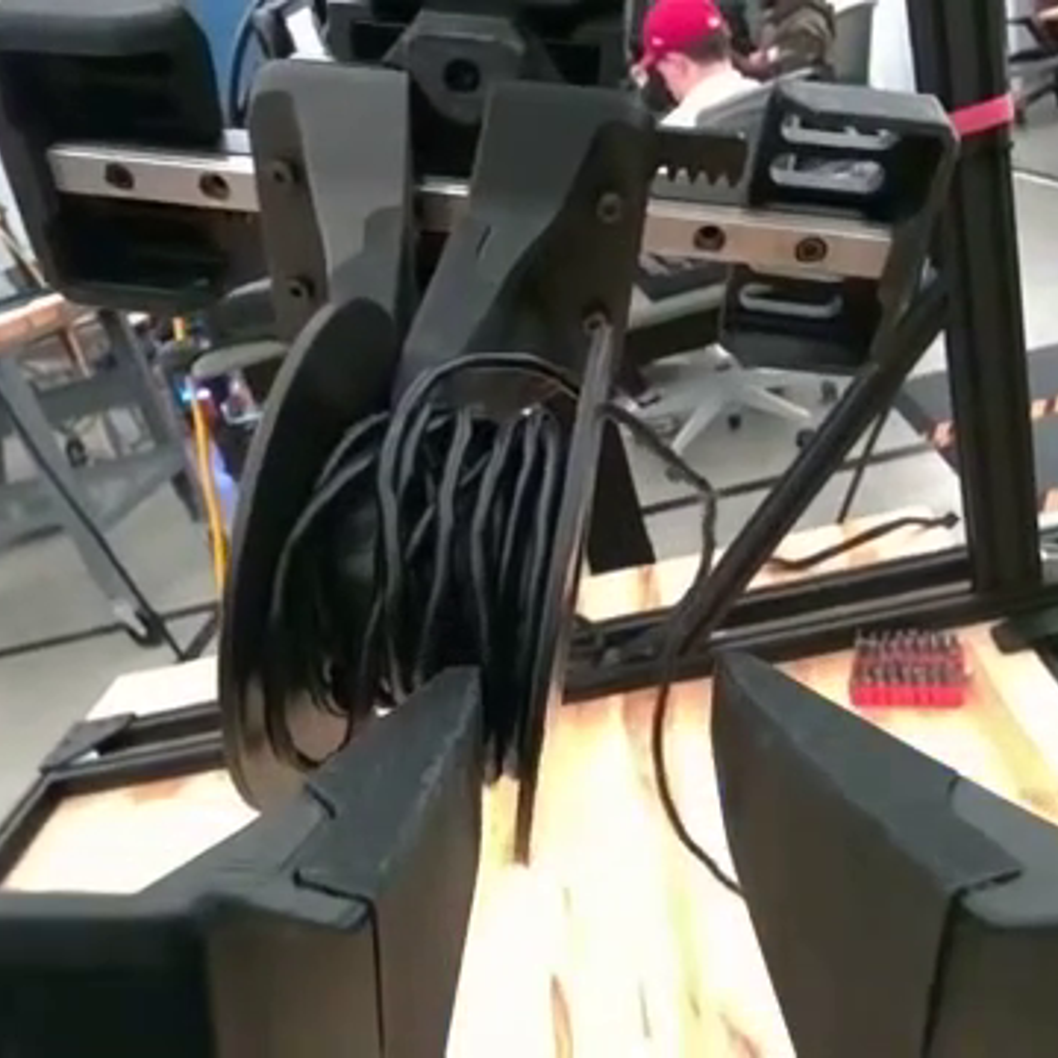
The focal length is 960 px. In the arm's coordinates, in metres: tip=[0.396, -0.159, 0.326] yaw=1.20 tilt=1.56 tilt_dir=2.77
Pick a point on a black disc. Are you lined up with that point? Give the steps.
Black disc: pixel (342, 357)
Spot straight below the gripper: (610, 704)
Offset right in the picture ≈ -0.023 m
Offset up in the picture ≈ 0.030 m
Picture right, in the arm's axes = (cos(yaw), sin(yaw)) = (cos(1.20), sin(1.20)) = (0.362, 0.932)
Picture up, in the arm's axes = (-sin(yaw), cos(yaw)) = (-0.932, 0.362)
Move = offset right * picture right + offset up * picture up = -0.023 * (0.362, 0.932) + 0.030 * (-0.932, 0.362) = (-0.036, -0.011) m
New position = tip + move = (0.396, -0.159) + (-0.036, -0.011) = (0.360, -0.170) m
Distance to move = sqrt((-0.036)^2 + (-0.011)^2) = 0.038 m
Lined up (within 0.02 m)? 0.038 >= 0.02, so no
